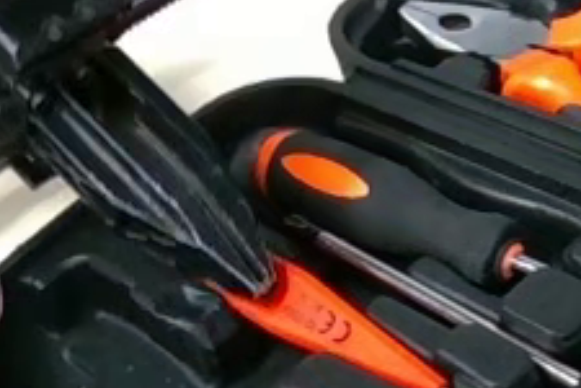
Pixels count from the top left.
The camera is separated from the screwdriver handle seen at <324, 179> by 26.5 centimetres.
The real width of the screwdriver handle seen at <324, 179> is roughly 2.4 centimetres.
